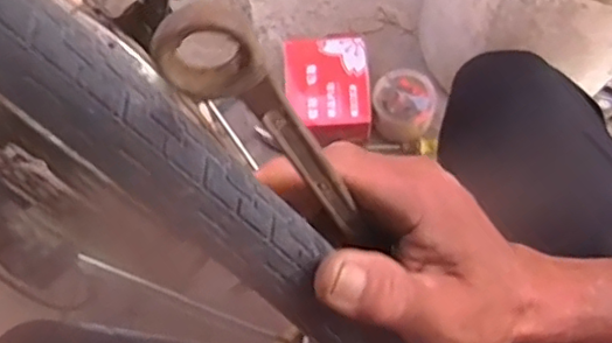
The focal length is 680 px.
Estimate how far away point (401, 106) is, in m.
0.876
